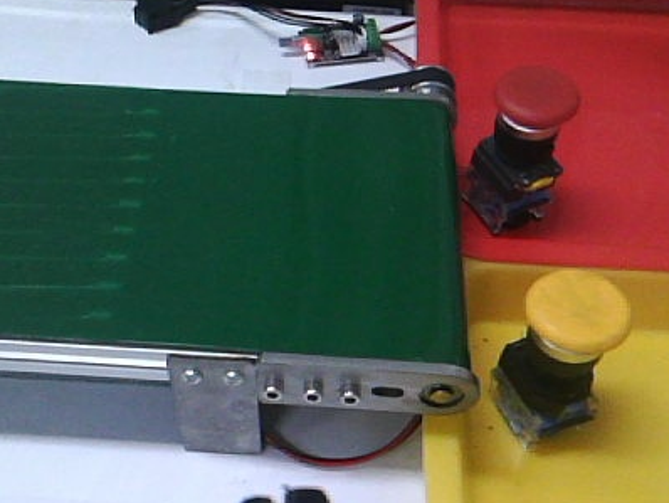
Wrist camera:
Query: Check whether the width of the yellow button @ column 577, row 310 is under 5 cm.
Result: yes
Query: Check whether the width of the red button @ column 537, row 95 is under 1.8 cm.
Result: no
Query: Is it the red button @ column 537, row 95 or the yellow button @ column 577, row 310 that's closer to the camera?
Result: yellow button
